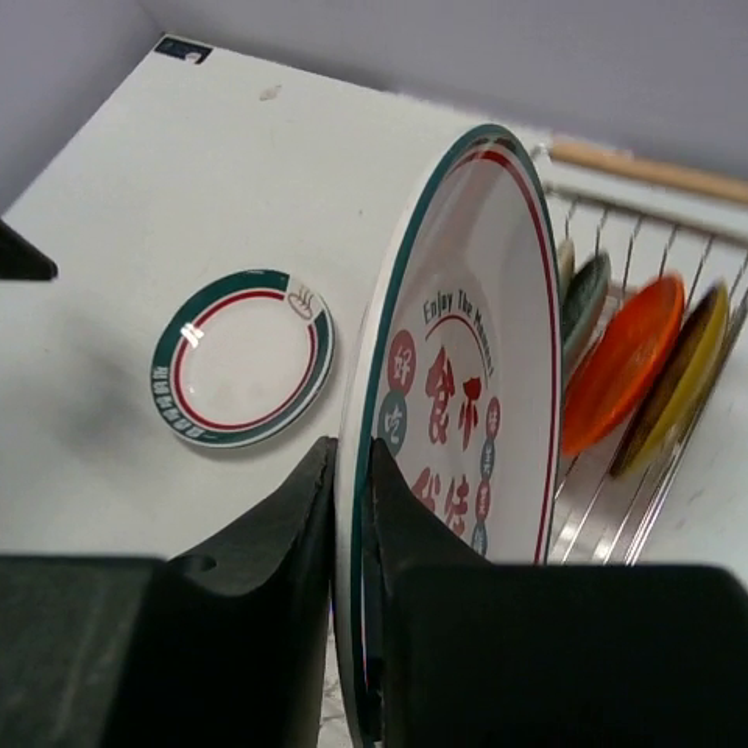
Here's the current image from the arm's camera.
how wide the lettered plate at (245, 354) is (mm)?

196 millimetres

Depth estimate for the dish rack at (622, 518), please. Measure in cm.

47.6 centimetres

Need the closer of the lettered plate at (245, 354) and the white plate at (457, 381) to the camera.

the white plate

